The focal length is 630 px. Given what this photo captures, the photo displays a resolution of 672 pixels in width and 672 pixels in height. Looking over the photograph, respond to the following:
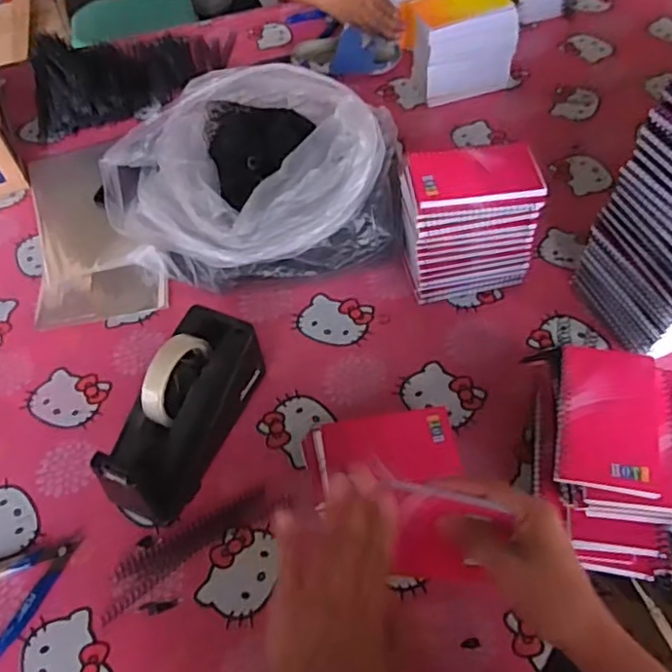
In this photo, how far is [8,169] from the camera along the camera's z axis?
891mm

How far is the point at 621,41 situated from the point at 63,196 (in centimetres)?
95.3

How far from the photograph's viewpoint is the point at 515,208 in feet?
2.184

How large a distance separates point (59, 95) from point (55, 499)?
0.640 metres

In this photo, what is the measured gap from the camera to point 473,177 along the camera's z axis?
0.671 metres

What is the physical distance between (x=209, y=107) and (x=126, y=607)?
0.581 m

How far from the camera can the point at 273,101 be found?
0.703m

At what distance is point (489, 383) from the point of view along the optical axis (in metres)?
0.698

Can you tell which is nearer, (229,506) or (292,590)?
(292,590)

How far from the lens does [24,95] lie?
1.239 metres

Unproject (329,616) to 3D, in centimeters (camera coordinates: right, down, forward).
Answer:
(-0.4, 19.1, 42.4)

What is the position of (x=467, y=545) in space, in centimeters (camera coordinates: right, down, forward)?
(9.6, 15.2, 45.3)

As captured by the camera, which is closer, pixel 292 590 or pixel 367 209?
pixel 292 590

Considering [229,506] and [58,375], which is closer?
[229,506]

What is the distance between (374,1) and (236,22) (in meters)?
0.271

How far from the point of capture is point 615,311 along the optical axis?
695mm

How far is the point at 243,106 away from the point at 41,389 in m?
0.408

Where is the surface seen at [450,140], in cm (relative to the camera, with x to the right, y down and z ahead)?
(17.5, -29.8, 95.4)

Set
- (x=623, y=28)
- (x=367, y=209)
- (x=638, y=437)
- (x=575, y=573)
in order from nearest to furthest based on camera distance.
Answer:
1. (x=575, y=573)
2. (x=638, y=437)
3. (x=367, y=209)
4. (x=623, y=28)

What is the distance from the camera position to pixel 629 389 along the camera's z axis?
559 mm

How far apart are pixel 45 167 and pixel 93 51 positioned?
23.5cm

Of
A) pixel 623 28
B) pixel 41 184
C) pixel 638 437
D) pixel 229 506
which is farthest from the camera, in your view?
pixel 623 28

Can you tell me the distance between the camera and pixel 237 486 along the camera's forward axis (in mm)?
643
